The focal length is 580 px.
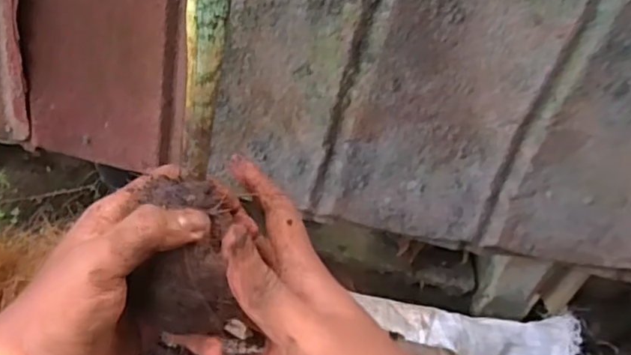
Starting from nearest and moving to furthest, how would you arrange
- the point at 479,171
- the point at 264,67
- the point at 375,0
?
the point at 375,0, the point at 264,67, the point at 479,171

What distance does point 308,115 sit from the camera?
0.673 metres

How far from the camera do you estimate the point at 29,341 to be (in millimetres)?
264

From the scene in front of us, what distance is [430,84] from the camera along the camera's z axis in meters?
0.649

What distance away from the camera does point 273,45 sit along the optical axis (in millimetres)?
624

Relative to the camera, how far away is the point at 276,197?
0.346m

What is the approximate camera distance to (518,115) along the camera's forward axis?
0.668 metres

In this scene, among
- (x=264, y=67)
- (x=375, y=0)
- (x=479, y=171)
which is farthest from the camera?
(x=479, y=171)

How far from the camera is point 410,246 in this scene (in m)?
0.948

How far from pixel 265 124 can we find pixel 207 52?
1.319ft

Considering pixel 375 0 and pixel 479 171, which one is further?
pixel 479 171

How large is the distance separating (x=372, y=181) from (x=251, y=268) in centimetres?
46.1

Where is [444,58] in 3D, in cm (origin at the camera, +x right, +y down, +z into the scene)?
(13.0, -12.5, 63.3)

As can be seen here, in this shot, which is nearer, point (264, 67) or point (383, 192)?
point (264, 67)

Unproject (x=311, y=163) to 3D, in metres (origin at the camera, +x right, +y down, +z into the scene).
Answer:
(-0.008, -0.018, 0.708)

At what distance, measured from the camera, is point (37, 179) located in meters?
0.951

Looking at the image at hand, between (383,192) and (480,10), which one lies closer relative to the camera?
(480,10)

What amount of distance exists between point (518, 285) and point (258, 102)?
0.499m

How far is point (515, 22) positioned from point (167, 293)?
1.509 ft

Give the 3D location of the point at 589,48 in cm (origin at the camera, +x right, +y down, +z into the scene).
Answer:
(25.8, -12.8, 61.3)

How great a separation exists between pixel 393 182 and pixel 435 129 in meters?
0.081

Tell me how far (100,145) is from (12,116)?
0.386 ft

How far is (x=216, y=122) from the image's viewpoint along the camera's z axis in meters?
0.678
